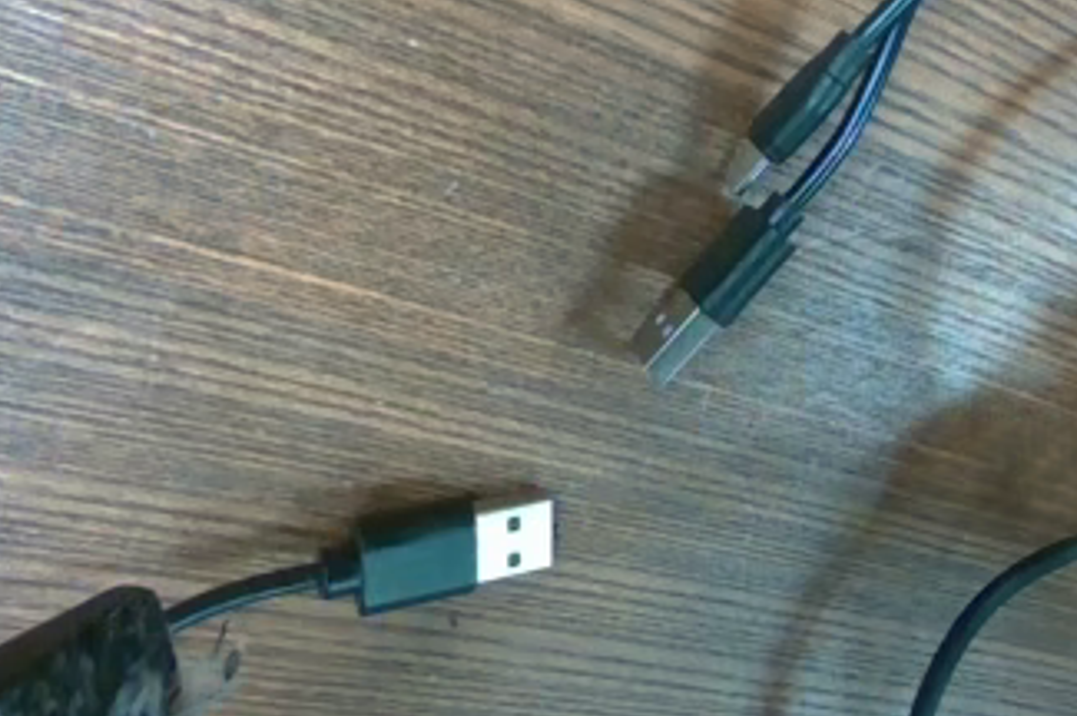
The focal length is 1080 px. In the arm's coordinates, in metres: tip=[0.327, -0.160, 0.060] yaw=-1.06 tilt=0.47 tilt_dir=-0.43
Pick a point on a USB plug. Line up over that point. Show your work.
USB plug: at (455, 548)
Spot straight below the gripper: (507, 416)
Offset right in the image ≈ -0.009 m
Offset up in the image ≈ -0.017 m
Image right, in the arm's axes = (cos(yaw), sin(yaw)) = (cos(-1.06), sin(-1.06)) = (0.489, -0.872)
Image up, in the arm's axes = (-sin(yaw), cos(yaw)) = (0.872, 0.489)
Move = offset right · image right + offset up · image up = -0.009 · (0.489, -0.872) + (-0.017) · (0.872, 0.489) = (-0.019, 0.000) m
Target = tip + move = (0.327, -0.160) + (-0.019, 0.000) = (0.308, -0.160) m
Distance to move = √((-0.019)² + 0.000²) = 0.019 m
Already lined up (within 0.02 m)? 0.019 < 0.02, so yes
